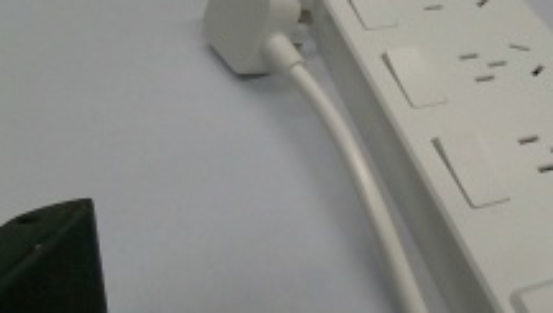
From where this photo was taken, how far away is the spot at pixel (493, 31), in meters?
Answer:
roughly 0.222 meters
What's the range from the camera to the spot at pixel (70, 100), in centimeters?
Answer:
roughly 22.2 centimeters
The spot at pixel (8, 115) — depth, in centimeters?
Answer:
roughly 21.6 centimeters
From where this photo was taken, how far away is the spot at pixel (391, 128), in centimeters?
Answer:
roughly 18.9 centimeters
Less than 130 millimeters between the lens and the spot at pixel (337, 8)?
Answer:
no
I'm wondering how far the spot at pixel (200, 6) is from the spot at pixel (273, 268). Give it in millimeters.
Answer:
roughly 140 millimeters
